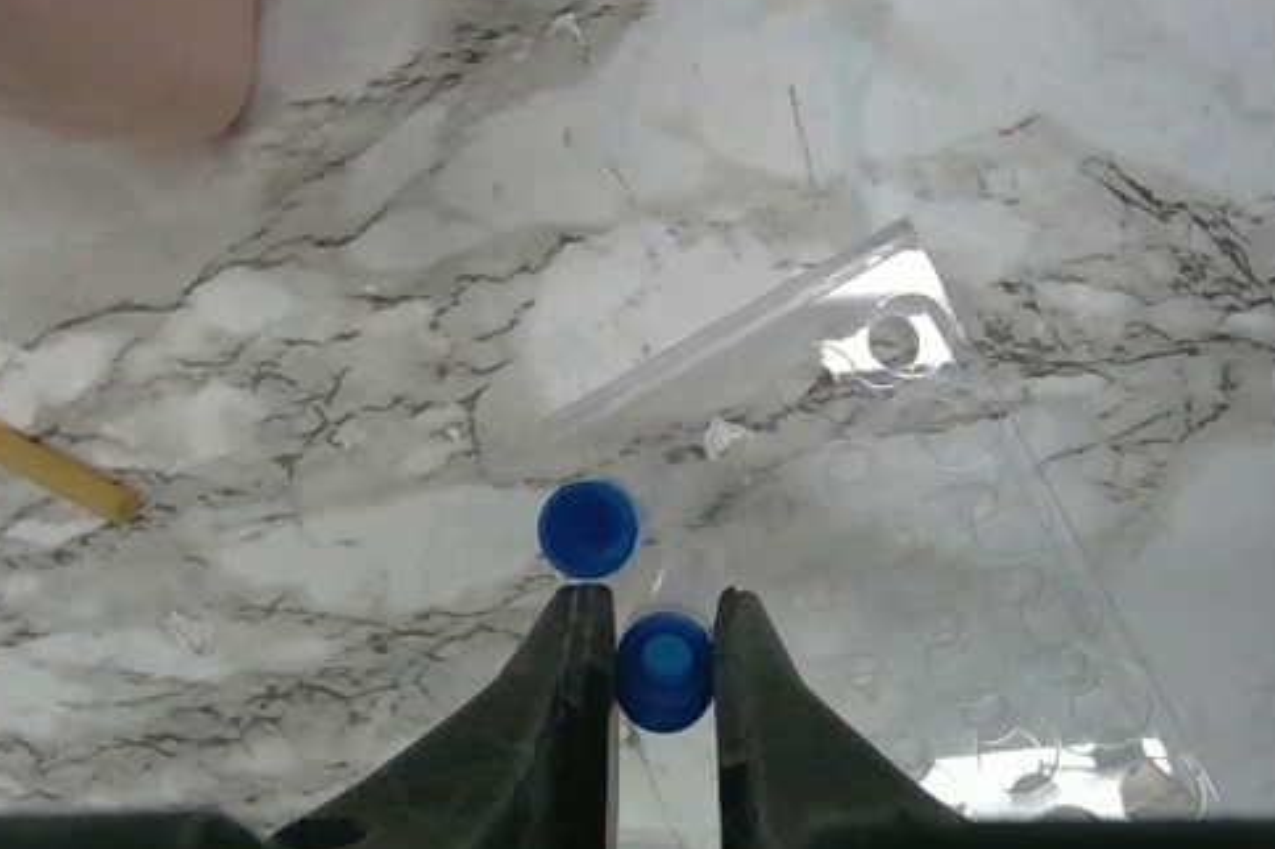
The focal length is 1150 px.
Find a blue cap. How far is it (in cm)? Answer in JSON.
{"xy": [591, 515], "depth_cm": 15.2}
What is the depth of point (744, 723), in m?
0.096
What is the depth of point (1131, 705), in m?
0.237
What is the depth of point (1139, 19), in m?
0.232
